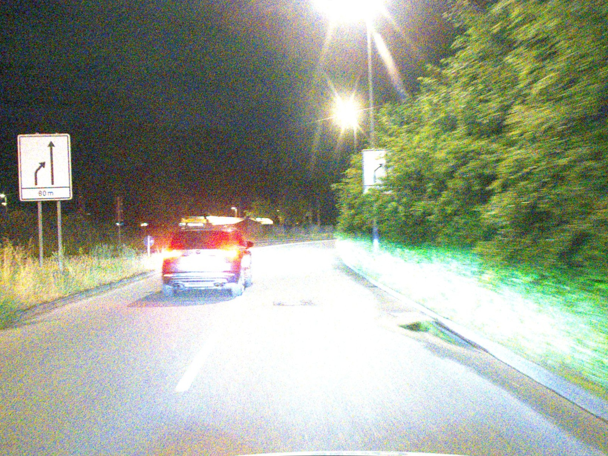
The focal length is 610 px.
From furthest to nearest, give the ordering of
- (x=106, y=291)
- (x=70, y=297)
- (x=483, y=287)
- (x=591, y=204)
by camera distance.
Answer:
(x=106, y=291) > (x=70, y=297) > (x=483, y=287) > (x=591, y=204)

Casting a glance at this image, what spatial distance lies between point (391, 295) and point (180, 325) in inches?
217

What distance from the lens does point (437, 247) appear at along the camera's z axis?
635 inches

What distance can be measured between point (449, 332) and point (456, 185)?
13.1 ft

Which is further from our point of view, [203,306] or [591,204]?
[203,306]

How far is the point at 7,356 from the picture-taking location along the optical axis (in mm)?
7777

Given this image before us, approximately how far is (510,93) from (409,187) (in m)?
6.12

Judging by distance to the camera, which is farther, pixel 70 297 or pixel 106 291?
pixel 106 291

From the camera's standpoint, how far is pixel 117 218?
5218 cm

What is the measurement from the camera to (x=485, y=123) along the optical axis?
41.9 feet

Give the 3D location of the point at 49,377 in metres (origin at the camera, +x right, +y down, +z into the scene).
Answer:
(-2.68, 1.50, 6.58)

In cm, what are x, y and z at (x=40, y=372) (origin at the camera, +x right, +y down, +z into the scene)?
(-285, 149, 677)

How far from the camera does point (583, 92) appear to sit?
30.8 feet

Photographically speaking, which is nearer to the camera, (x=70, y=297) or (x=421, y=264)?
(x=70, y=297)

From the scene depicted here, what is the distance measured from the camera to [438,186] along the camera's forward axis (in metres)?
16.0

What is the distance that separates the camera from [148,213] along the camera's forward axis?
5231 cm

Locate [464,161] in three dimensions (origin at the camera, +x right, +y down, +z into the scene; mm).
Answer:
(3344, -1326, 12679)

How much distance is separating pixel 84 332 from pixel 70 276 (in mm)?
4719

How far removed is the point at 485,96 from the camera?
14.0 meters

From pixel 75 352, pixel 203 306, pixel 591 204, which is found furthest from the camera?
pixel 203 306

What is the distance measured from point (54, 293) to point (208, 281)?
3291 millimetres

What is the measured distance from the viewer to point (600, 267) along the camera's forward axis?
29.4ft

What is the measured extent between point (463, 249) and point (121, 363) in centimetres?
1009
